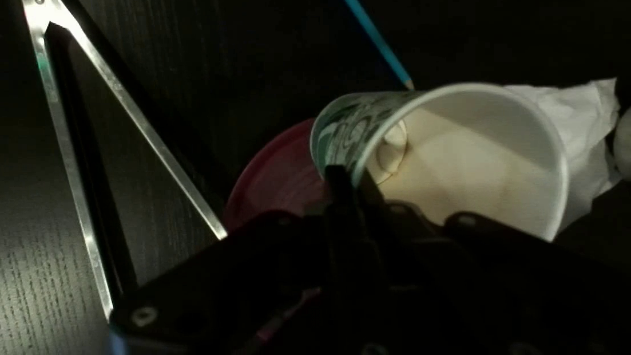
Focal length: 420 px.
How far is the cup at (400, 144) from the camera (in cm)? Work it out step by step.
True size: about 13.2 cm
Edges: (311, 131), (567, 169)
Apparent size = sqrt((567 - 311)^2 + (169 - 131)^2) = 259 px
Depth = focal length * true size / apparent size = 420 * 13.2 / 259 = 21.4 cm
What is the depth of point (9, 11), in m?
0.251
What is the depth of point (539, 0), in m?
0.345
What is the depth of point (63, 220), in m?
0.276
